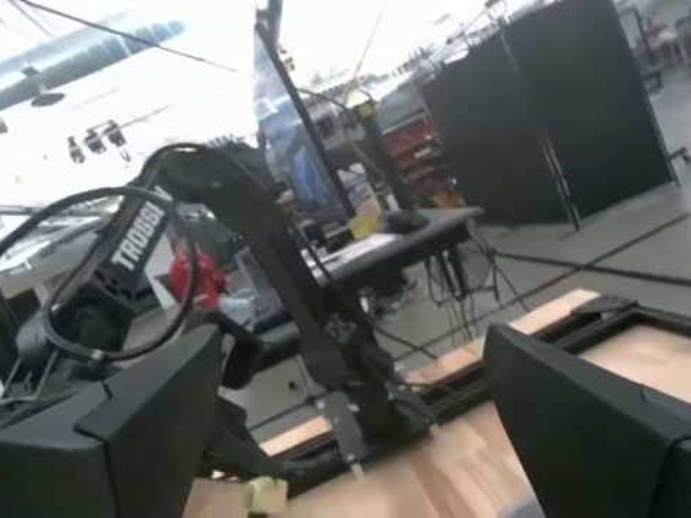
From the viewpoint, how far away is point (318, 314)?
564 millimetres

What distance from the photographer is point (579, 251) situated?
356.9 cm

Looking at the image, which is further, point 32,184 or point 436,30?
point 436,30

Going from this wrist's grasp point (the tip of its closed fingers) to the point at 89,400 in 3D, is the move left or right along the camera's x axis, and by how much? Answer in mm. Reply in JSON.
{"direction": "left", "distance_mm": 39}

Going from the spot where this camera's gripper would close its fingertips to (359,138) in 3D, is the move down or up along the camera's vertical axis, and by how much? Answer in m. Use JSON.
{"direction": "up", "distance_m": 0.400}

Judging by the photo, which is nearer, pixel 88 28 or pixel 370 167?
pixel 370 167

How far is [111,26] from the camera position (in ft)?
11.55

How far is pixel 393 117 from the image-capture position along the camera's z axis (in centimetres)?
445.2

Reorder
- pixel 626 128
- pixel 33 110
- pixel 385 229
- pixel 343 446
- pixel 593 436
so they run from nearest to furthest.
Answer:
pixel 593 436 < pixel 343 446 < pixel 385 229 < pixel 33 110 < pixel 626 128

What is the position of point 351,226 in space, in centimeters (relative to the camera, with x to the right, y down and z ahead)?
(1.7, -9.9, 144.1)

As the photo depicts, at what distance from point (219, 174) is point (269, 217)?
0.259 ft

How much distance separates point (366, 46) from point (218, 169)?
3918 mm

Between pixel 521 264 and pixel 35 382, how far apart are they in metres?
3.86

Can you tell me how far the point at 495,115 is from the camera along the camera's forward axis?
13.619 ft

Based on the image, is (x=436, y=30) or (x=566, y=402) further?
(x=436, y=30)

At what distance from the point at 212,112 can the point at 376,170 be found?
113.00 inches

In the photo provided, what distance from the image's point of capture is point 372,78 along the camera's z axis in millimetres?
4322

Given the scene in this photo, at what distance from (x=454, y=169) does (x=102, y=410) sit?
4915 mm

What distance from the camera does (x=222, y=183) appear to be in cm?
47.8

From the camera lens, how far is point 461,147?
4.56 m

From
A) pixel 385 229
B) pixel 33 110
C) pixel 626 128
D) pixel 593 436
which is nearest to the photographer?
pixel 593 436

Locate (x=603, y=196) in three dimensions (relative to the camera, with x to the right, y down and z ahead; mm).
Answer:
(2159, -526, 4083)

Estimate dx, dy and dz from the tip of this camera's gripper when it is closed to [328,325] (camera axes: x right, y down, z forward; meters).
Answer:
(-0.023, 0.063, 0.462)

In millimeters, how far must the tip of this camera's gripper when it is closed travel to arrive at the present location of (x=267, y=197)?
422

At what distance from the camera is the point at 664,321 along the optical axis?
60.9 centimetres

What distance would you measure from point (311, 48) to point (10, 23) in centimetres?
230.8

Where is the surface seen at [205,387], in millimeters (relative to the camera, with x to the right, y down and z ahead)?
(-28, 26, 92)
